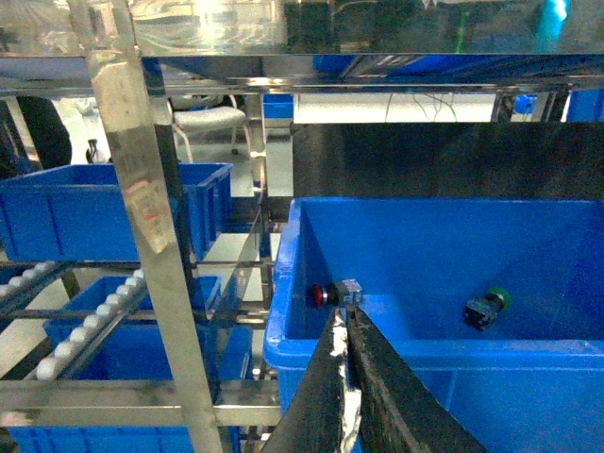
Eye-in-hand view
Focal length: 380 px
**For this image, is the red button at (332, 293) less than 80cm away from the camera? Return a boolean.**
True

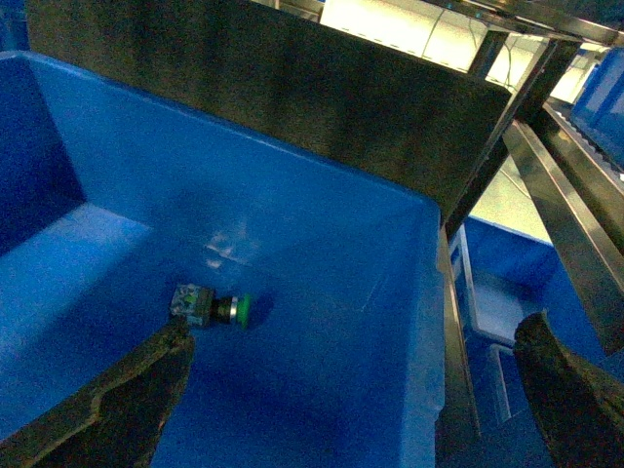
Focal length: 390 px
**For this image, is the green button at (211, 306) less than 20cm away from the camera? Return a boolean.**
False

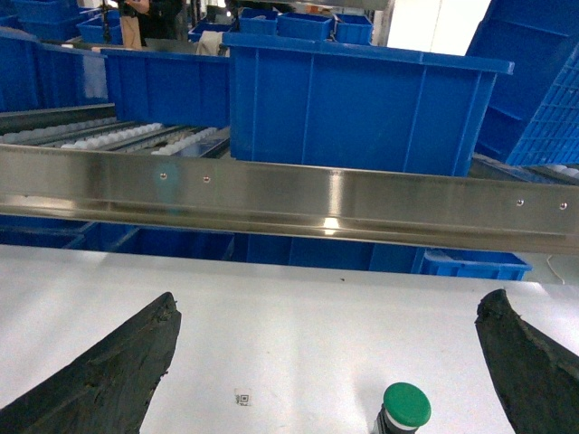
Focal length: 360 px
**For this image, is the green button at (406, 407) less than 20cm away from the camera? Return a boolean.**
False

